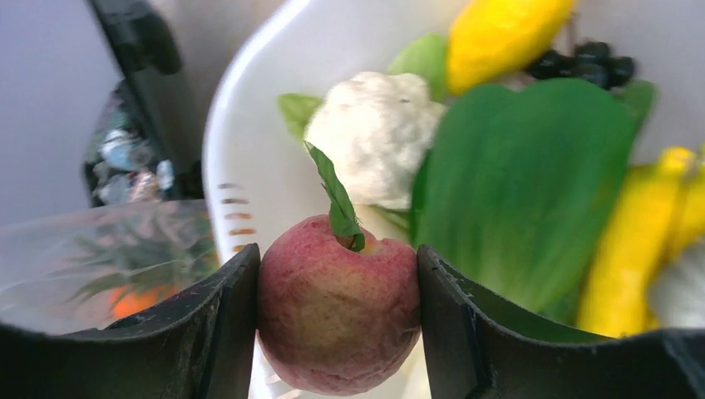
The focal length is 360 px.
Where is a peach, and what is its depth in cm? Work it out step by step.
Location: (338, 312)
Edge pixels: (258, 305), (419, 305)
Span in pixels = 419 - 258 = 161 px
Actual span ≈ 5.5 cm
Depth = focal length · actual span / span in pixels = 360 · 5.5 / 161 = 12.3 cm
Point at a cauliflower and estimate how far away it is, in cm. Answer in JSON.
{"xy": [371, 128], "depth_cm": 24.8}
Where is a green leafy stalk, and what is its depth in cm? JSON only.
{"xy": [341, 214], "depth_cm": 12.7}
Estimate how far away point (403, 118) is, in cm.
25.0
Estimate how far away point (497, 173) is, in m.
0.185
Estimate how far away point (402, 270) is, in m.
0.128
